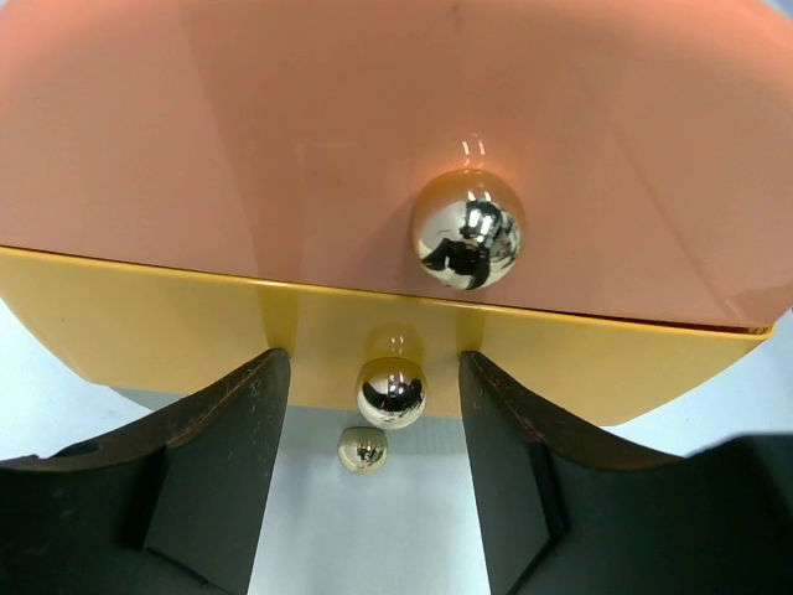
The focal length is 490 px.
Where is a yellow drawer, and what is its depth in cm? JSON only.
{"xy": [128, 325], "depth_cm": 14.8}
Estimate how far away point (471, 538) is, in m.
0.26
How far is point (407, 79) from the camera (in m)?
0.09
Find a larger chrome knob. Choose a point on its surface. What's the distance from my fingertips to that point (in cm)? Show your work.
Where the fingertips would meet: at (373, 360), depth ≈ 14.9 cm
Larger chrome knob: at (466, 211), depth ≈ 9.8 cm
Ahead = object depth - fingertip depth = 9.8 - 14.9 = -5.1 cm
Right of the fingertips ≈ 2.1 cm
Down from the fingertips ≈ -3.6 cm
Total distance = √(ahead² + right² + down²) = √((-5.1)² + 2.1² + (-3.6)²) = 6.6 cm
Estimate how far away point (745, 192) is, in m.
0.11
